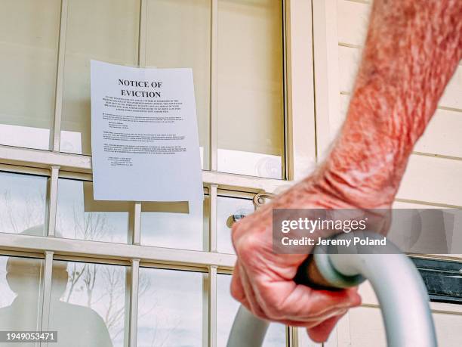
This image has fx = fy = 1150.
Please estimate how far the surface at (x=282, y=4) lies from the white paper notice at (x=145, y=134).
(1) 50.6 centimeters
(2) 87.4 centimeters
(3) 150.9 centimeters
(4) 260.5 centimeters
1
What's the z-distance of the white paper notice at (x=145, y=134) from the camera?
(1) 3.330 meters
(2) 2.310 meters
2
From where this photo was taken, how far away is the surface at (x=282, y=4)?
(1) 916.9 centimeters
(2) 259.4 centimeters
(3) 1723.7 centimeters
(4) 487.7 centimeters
2
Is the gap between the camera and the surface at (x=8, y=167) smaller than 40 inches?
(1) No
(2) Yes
1
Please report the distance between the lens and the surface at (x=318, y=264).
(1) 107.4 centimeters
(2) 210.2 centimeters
1
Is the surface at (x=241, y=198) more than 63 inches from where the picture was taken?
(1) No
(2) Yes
2
